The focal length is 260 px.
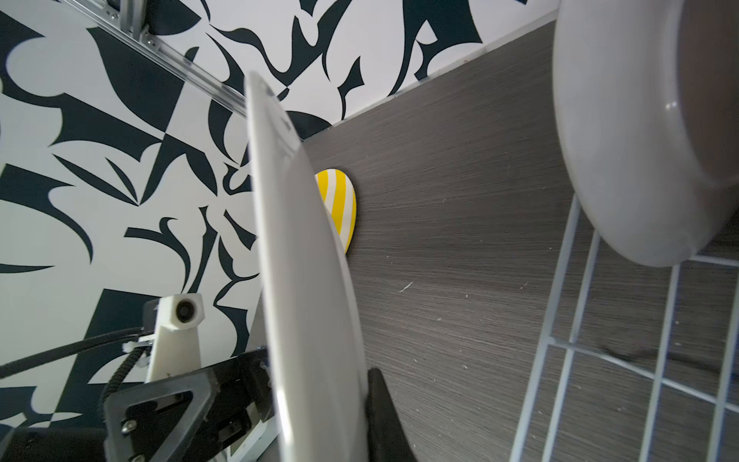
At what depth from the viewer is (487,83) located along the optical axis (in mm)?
368

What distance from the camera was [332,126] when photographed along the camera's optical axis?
70.2 centimetres

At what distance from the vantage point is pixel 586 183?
13.2 cm

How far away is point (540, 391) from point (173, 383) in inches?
11.82

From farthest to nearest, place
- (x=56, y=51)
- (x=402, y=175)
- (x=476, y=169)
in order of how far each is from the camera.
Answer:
(x=56, y=51)
(x=402, y=175)
(x=476, y=169)

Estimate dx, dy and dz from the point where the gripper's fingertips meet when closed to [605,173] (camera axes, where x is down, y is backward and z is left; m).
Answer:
(-0.079, -0.035, -0.120)

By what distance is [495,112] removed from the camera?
34.5cm

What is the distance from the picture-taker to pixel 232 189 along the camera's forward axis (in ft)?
2.253

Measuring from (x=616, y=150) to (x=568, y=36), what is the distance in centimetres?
5.8

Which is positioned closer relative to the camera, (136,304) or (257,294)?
(136,304)

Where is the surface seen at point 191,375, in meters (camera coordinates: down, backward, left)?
(0.090, -0.175, 0.111)

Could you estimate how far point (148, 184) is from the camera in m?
0.565

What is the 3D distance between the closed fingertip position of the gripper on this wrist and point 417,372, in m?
0.262

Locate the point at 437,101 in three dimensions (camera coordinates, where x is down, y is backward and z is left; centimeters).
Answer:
(-20.4, -42.6, -13.5)

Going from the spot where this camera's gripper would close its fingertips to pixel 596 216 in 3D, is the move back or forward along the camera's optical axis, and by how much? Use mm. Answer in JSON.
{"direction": "forward", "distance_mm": 42}

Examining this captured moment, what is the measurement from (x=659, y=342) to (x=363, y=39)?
52.3cm

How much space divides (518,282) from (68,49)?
0.829 m

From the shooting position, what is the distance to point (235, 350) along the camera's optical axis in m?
0.682

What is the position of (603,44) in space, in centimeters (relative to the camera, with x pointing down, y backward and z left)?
(-8.5, -12.4, -11.9)

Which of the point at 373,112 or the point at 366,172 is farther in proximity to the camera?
the point at 373,112

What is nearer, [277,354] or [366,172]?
[277,354]

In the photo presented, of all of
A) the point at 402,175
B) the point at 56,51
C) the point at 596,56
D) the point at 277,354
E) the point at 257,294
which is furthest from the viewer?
the point at 257,294

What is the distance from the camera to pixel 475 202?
32.9 centimetres

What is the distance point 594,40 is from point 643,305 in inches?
7.70

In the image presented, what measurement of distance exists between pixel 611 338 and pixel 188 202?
2.446 feet

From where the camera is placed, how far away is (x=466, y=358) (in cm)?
28.6

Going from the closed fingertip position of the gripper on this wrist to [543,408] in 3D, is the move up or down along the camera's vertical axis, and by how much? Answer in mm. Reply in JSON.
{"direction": "down", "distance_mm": 94}
